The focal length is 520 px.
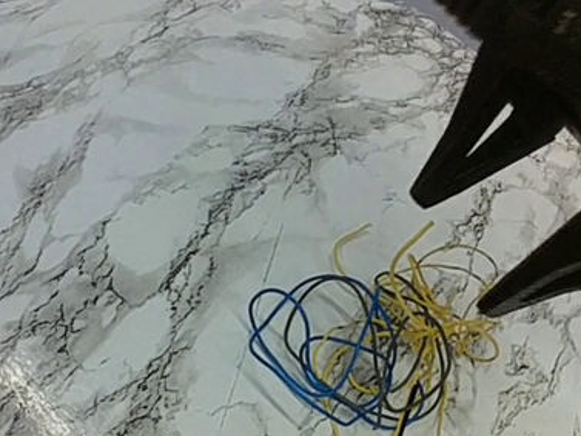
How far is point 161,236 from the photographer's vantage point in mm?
281

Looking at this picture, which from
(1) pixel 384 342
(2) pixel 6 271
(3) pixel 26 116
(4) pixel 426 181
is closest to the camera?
(4) pixel 426 181

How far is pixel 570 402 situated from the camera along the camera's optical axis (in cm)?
28.9

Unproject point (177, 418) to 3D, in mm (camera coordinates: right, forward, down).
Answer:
(-54, 227, 93)

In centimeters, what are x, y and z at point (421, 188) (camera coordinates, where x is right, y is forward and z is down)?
(5.4, 21.2, -1.3)

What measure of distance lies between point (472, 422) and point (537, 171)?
24.3cm

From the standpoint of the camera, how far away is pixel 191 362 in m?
0.245

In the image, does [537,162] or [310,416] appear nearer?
[310,416]

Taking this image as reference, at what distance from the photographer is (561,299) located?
338 mm

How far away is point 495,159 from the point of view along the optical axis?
0.213m

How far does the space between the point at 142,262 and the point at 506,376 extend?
0.732 ft

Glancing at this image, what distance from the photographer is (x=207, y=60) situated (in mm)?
375

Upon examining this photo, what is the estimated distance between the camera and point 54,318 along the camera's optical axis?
0.782 feet

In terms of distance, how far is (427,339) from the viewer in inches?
11.32

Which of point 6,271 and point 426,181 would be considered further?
point 6,271

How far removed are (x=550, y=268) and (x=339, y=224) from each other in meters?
0.173

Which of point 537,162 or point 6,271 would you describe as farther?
point 537,162

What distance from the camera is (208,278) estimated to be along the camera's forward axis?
275 millimetres

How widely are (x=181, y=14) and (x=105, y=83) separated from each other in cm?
10.6

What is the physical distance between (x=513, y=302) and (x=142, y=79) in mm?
283

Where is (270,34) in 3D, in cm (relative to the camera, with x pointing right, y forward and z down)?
(-1.7, 41.6, -15.2)

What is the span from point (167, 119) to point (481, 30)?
0.259m

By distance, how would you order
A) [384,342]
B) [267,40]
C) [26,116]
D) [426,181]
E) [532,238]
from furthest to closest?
[267,40]
[532,238]
[26,116]
[384,342]
[426,181]
